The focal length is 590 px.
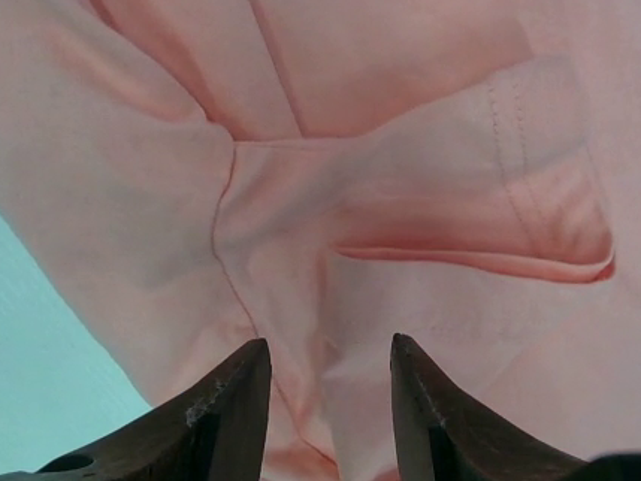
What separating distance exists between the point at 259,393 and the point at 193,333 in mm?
72

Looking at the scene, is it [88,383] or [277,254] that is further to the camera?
[88,383]

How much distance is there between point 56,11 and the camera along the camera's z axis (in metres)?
0.15

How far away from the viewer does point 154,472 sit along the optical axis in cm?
6.9

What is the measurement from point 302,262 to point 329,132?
0.04m

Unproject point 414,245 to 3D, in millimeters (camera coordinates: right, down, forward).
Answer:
(31, 2, 192)

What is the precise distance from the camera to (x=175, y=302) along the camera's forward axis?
19.1 centimetres

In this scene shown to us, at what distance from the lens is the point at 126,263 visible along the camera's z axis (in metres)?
0.18

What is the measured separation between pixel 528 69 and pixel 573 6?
1.22 inches

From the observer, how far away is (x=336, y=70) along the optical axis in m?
0.17

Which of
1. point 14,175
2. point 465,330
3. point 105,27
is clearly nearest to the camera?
point 105,27

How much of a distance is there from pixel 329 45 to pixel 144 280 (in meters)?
0.09

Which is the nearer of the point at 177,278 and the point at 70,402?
the point at 177,278

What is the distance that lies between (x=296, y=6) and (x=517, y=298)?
4.59 inches

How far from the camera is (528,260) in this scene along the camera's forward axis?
0.20 m

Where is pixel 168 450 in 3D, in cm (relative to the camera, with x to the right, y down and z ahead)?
(-2.1, 2.8, 7.9)

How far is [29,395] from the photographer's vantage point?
213 mm

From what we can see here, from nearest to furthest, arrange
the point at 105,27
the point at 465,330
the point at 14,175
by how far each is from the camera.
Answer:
1. the point at 105,27
2. the point at 14,175
3. the point at 465,330

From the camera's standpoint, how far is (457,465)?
2.75 inches

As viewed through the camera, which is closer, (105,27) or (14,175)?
(105,27)

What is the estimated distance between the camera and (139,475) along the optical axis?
66 mm

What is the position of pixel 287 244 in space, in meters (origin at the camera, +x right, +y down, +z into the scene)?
(-0.010, 0.001, 0.184)

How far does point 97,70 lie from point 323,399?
11.9 centimetres
